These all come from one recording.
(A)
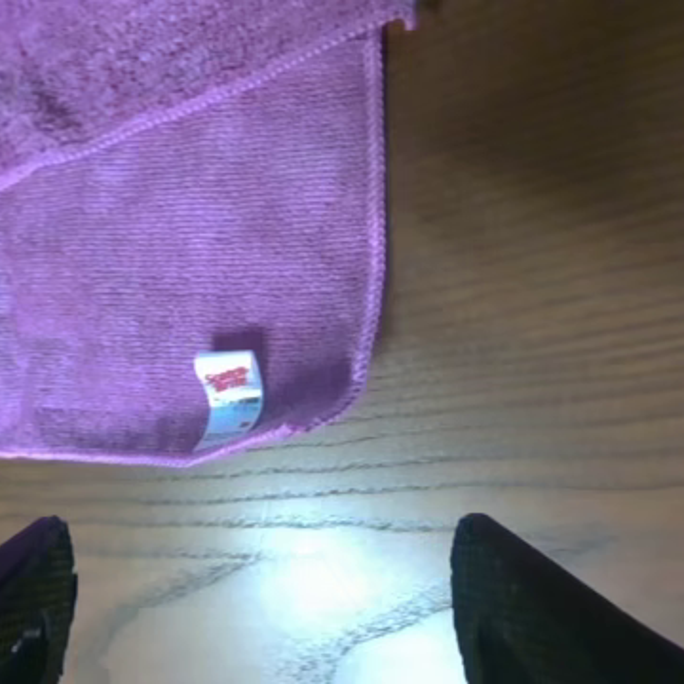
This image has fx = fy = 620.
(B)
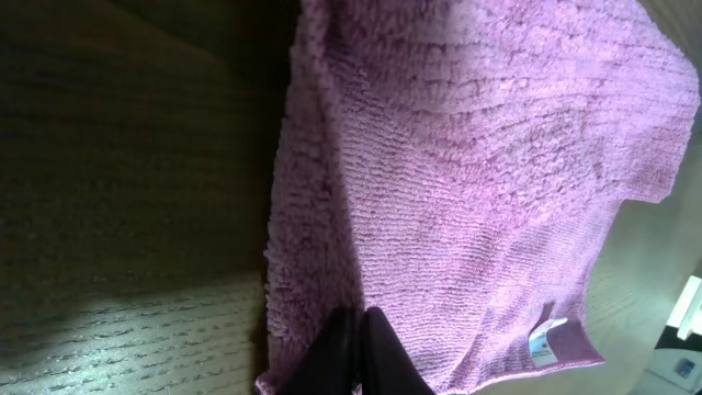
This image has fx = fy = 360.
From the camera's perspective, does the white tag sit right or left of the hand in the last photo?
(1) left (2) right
2
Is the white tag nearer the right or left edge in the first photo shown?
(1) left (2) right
1
